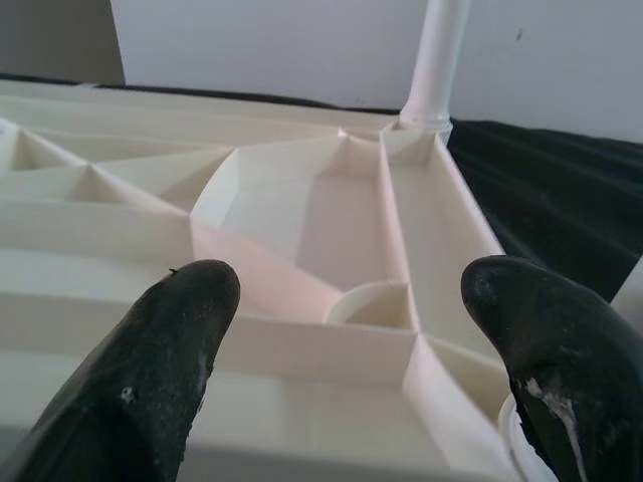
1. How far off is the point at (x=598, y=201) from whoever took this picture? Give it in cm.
I'd say 42.2 cm.
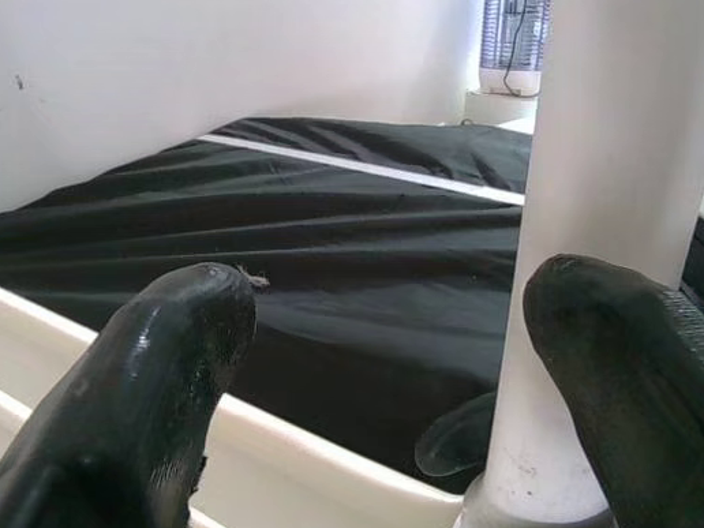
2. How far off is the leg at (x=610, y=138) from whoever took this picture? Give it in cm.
I'd say 9.6 cm.
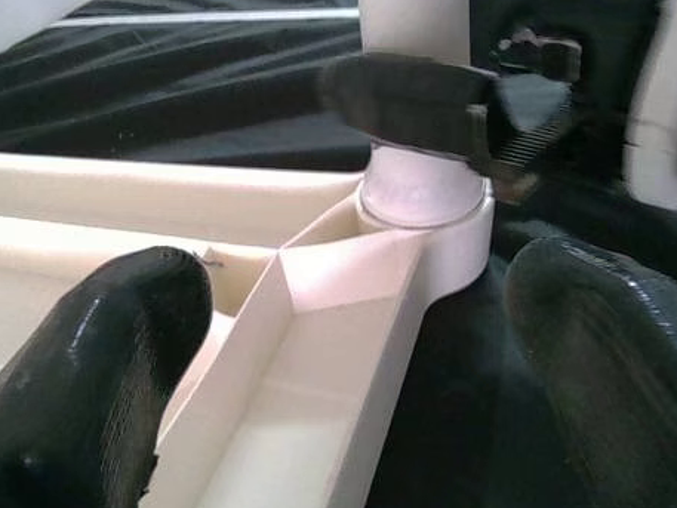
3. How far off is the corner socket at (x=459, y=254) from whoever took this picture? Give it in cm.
I'd say 25.6 cm.
